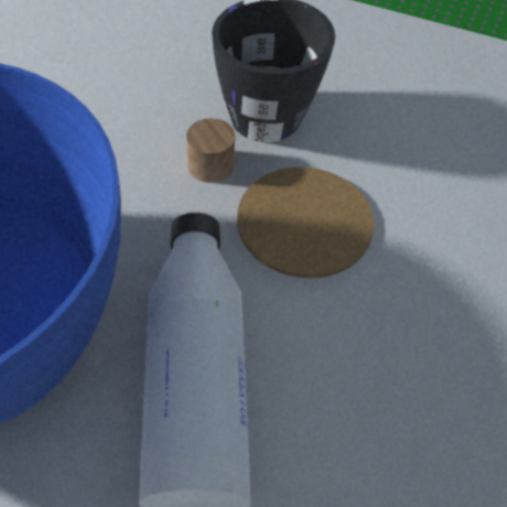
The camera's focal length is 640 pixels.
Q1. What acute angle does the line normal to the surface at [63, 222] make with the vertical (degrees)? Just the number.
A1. 66

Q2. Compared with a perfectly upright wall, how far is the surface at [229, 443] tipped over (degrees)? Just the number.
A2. 50

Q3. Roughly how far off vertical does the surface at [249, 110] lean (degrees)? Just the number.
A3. 12

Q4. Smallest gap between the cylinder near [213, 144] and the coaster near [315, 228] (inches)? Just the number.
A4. 0.7

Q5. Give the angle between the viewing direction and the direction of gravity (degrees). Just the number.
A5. 35

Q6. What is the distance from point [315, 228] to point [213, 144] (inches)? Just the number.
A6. 3.4

